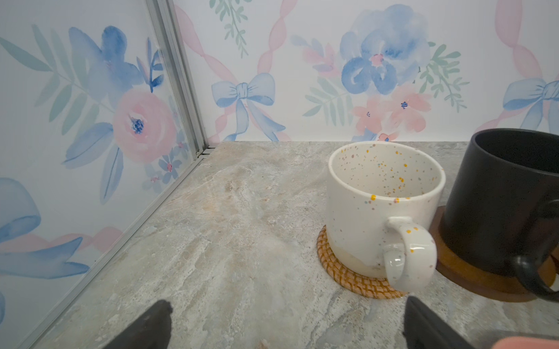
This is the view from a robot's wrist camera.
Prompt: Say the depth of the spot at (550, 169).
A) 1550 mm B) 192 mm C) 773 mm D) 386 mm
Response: B

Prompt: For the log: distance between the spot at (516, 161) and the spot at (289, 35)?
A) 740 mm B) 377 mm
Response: B

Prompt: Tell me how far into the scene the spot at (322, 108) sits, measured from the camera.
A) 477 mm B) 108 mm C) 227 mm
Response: A

